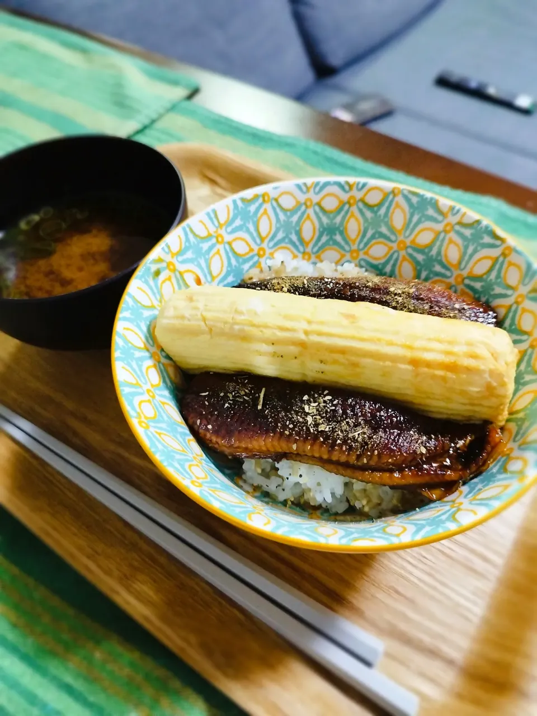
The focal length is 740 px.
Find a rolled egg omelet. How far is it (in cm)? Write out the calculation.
Location: (345, 348)
Edges: (159, 316), (514, 376)
Size in pixels = √((514 - 159)² + (376 - 316)²) = 360 px
True size ≈ 13.8 cm
Depth = focal length · true size / size in pixels = 740 · 13.8 / 360 = 28.4 cm
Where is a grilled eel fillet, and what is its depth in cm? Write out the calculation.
Location: (334, 431)
Edges: (183, 403), (490, 459)
Size in pixels = √((490 - 183)² + (459 - 403)²) = 312 px
True size ≈ 11.8 cm
Depth = focal length · true size / size in pixels = 740 · 11.8 / 312 = 28.0 cm
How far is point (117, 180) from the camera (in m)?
0.391
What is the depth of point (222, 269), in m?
0.341
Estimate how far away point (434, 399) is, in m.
0.277
